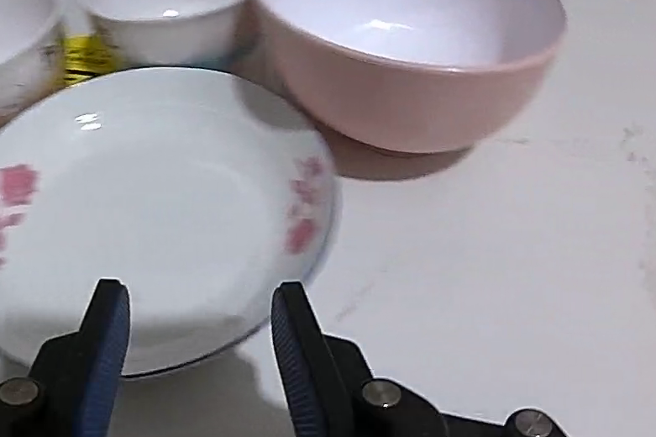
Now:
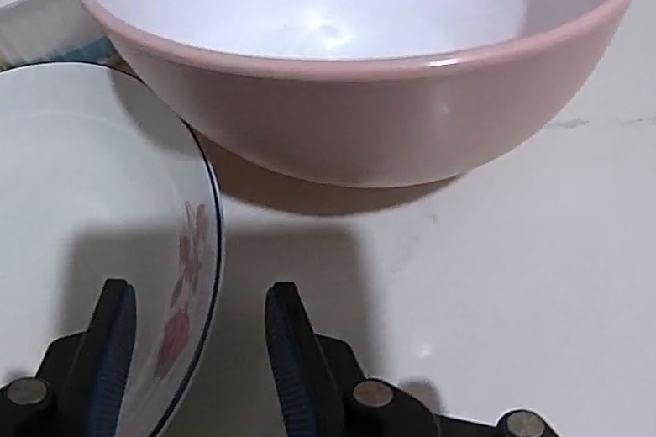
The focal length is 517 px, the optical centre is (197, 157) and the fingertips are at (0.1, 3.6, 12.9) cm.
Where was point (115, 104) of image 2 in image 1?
[238, 102]
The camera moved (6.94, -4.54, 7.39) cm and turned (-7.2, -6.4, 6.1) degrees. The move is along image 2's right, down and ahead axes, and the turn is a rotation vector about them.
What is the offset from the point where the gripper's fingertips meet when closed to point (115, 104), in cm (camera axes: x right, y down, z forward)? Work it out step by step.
Same point in image 1: (238, 102)
Lens distortion: small
With the camera's turn undone = (238, 102) rotated by (7.2, 6.4, -6.1) degrees = (289, 26)
Parallax in x = 289 - 115 = 174 px
Pixels from centre = 289 - 197 = 92 px
Depth = (focal length · move right - pixels from centre · move ahead) / parallax = (517 · 6.94 - 92 · 7.39) / 174 = (3587.98 - 679.88) / 174 = 2908.1 / 174 = 16.7 cm
Right of the camera = (x - centre x) · depth / focal length = (115 - 197) · 16.7 / 517 = -2.6 cm
Down from the camera = (y - centre y) · depth / focal length = (104 - 157) · 16.7 / 517 = -1.7 cm
From the fingertips = (right, down, depth) - fingertips = (-2.6, -1.7, 16.7) - (0.1, 3.6, 12.9) = (-2.7, -5.3, 3.8) cm
Between the fingers? no
